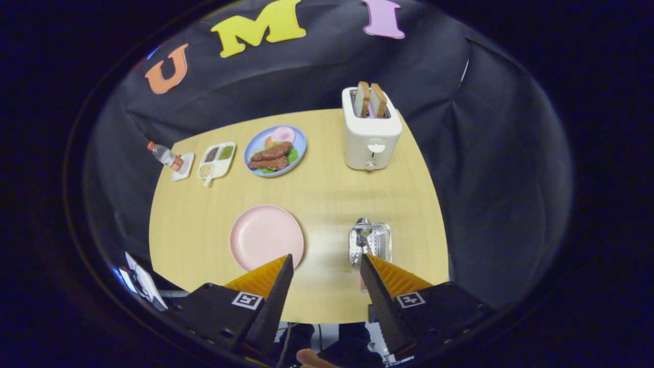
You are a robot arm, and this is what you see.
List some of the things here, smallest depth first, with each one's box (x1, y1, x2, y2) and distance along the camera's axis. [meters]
- bread slice: [370, 83, 387, 118]; 0.325 m
- bread slice: [354, 81, 370, 118]; 0.326 m
- white toaster: [342, 87, 402, 171]; 0.331 m
- metal grater: [349, 218, 392, 270]; 0.357 m
- pink plate: [229, 204, 304, 271]; 0.377 m
- brown meat: [248, 156, 289, 171]; 0.434 m
- brown meat: [250, 142, 291, 162]; 0.447 m
- white divided sauce dish: [197, 142, 236, 185]; 0.468 m
- blue plate: [244, 125, 307, 177]; 0.493 m

